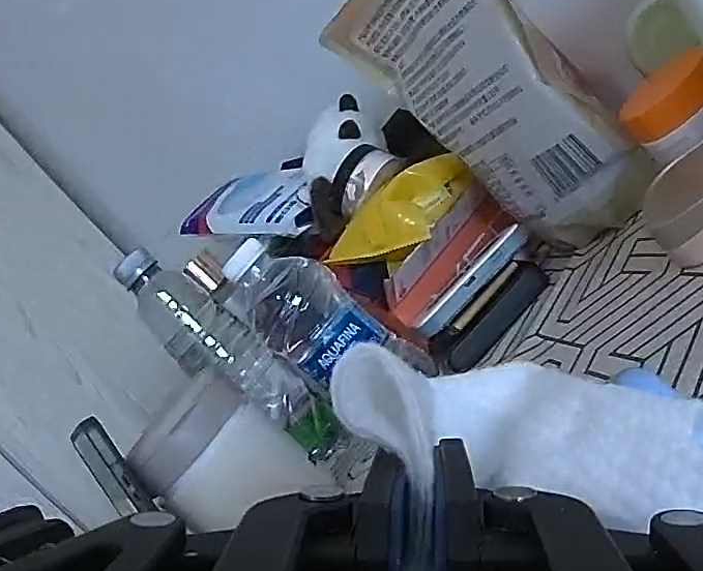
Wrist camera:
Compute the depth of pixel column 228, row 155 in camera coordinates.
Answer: ~899 millimetres
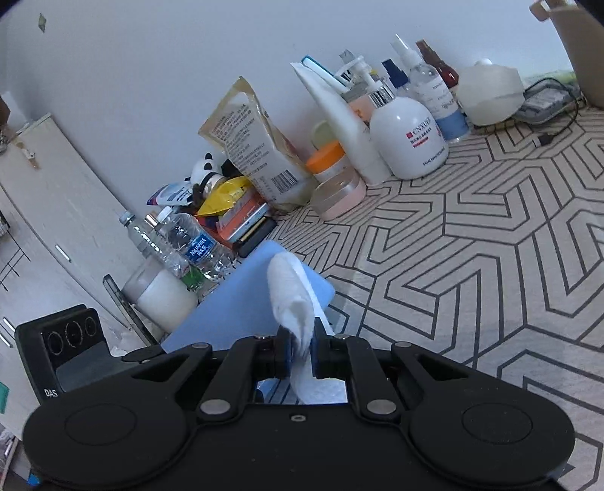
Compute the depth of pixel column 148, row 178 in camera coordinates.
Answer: ~833 millimetres
